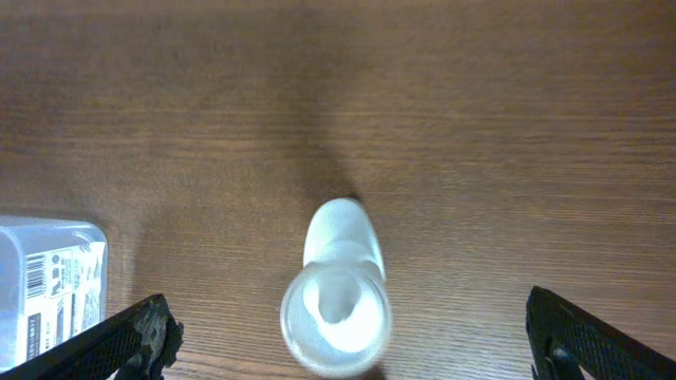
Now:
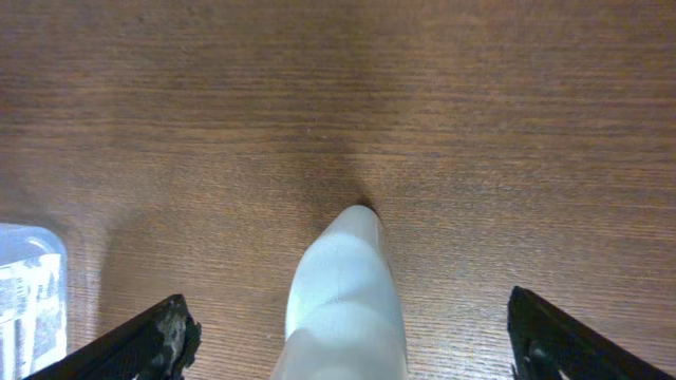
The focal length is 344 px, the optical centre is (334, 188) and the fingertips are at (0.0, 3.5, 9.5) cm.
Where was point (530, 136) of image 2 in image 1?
[479, 144]
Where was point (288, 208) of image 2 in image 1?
[293, 202]
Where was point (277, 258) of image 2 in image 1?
[284, 243]
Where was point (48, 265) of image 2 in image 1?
[95, 251]
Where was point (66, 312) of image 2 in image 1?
[105, 294]
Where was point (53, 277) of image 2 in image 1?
[98, 262]
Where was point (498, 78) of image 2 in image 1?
[453, 101]
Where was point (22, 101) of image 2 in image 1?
[74, 120]
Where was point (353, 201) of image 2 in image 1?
[345, 195]
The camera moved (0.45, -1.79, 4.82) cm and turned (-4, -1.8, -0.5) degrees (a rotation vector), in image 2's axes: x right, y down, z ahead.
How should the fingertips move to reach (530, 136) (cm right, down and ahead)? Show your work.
Match in image 1: (479, 144)
Lens distortion: small
With the camera's turn undone = (479, 144) rotated by (4, 1.8, 0.5) degrees = (494, 120)
Parallax in x = 494 − 530 = -36 px
Pixels from centre = 494 − 334 = 160 px
Depth = (focal length × move right − pixels from centre × move ahead) ÷ parallax = (344 × 0.45 − 160 × 4.82) ÷ (-36) = (154.8 − 771.2) ÷ (-36) = -616.4 ÷ (-36) = 17.1 cm
Right of the camera = (x − centre x) × depth ÷ focal length = (530 − 334) × 17.1 ÷ 344 = 9.7 cm
Down from the camera = (y − centre y) × depth ÷ focal length = (136 − 188) × 17.1 ÷ 344 = -2.6 cm
Offset = (right, down, depth) − fingertips = (9.7, -2.6, 17.1) − (0.0, 3.5, 9.5) = (9.7, -6.1, 7.6) cm
Is that point where the fingertips would close? no
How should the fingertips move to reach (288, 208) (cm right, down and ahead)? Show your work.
Match in image 1: (293, 202)
Lens distortion: small
With the camera's turn undone = (293, 202) rotated by (4, 1.8, 0.5) degrees = (304, 178)
Parallax in y = 178 − 208 = -30 px
Pixels from centre = 178 − 188 = -10 px
Depth = (focal length × move down − pixels from centre × move ahead) ÷ parallax = (344 × (-1.79) − (-10) × 4.82) ÷ (-30) = (-615.76 − (-48.2)) ÷ (-30) = -567.56 ÷ (-30) = 18.9 cm
Right of the camera = (x − centre x) × depth ÷ focal length = (288 − 334) × 18.9 ÷ 344 = -2.5 cm
Down from the camera = (y − centre y) × depth ÷ focal length = (208 − 188) × 18.9 ÷ 344 = 1.1 cm
Offset = (right, down, depth) − fingertips = (-2.5, 1.1, 18.9) − (0.0, 3.5, 9.5) = (-2.5, -2.4, 9.4) cm
Is that point where the fingertips would close? no
